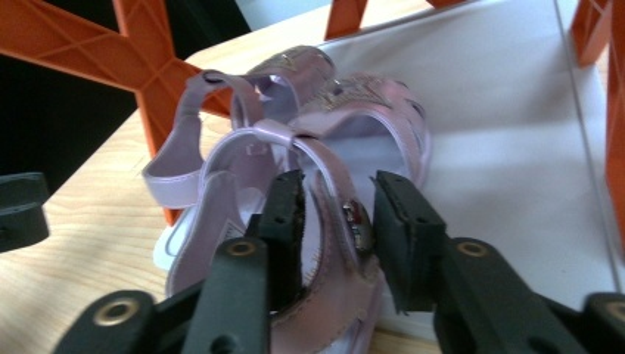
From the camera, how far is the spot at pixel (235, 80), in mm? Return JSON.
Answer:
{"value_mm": 164}
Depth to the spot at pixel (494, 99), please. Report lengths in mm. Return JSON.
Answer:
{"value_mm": 172}
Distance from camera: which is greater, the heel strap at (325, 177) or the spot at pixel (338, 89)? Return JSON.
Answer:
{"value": "spot at pixel (338, 89)"}
